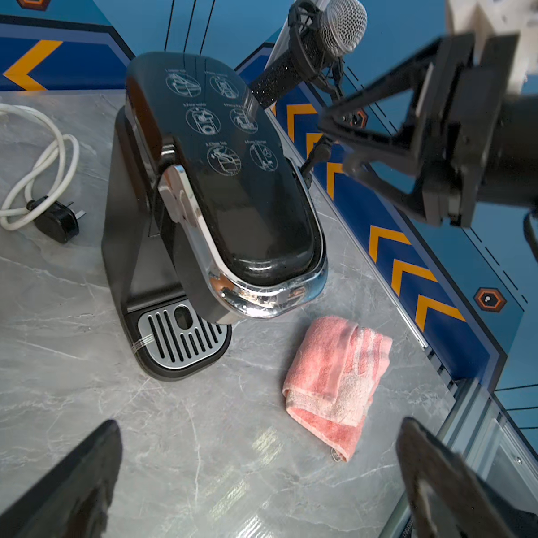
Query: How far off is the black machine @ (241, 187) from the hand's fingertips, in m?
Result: 0.134 m
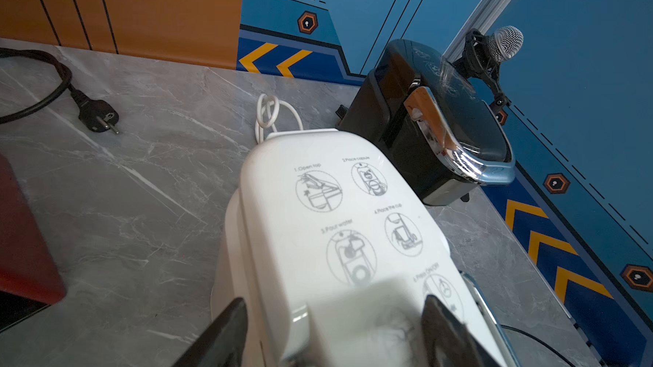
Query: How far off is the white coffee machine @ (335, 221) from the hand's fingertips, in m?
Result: 0.032 m
